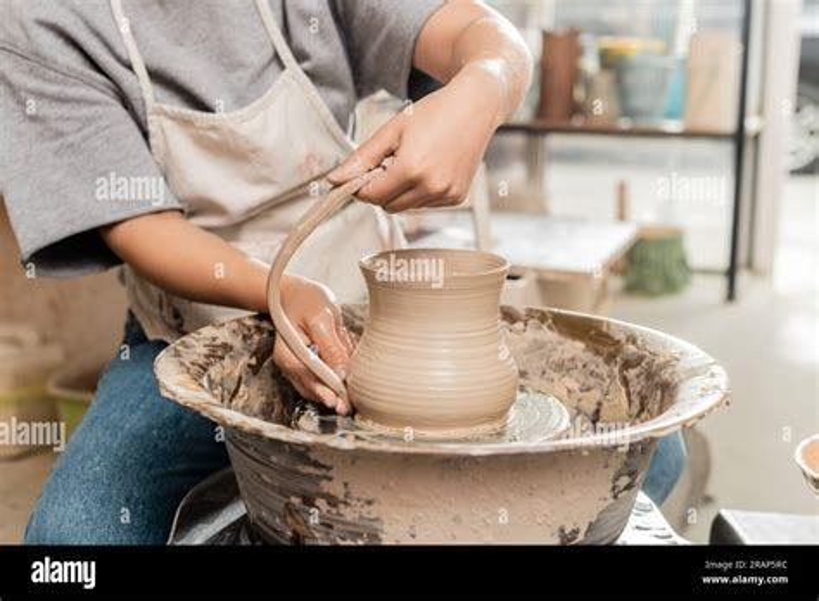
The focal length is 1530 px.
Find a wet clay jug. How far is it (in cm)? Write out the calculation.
Location: (417, 337)
Endpoints: (303, 220), (500, 423)
Size in pixels = √((500 - 303)² + (423 - 220)²) = 283 px
Physical size ≈ 23.2 cm
Distance from the camera = focal length × physical size / size in pixels = 1530 × 23.2 / 283 = 125.4 cm
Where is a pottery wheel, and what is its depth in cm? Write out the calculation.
Location: (515, 427)
Endpoints: (294, 427), (567, 420)
Size in pixels = √((567 - 294)² + (427 - 420)²) = 273 px
Physical size ≈ 23.4 cm
Distance from the camera = focal length × physical size / size in pixels = 1530 × 23.4 / 273 = 131.1 cm
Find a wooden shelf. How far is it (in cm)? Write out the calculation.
Location: (626, 128)
Endpoints: (501, 128), (761, 128)
Size in pixels = 761 - 501 = 260 px
Physical size ≈ 59.8 cm
Distance from the camera = focal length × physical size / size in pixels = 1530 × 59.8 / 260 = 351.9 cm
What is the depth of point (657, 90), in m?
3.538
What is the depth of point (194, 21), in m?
1.480
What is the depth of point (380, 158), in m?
1.239
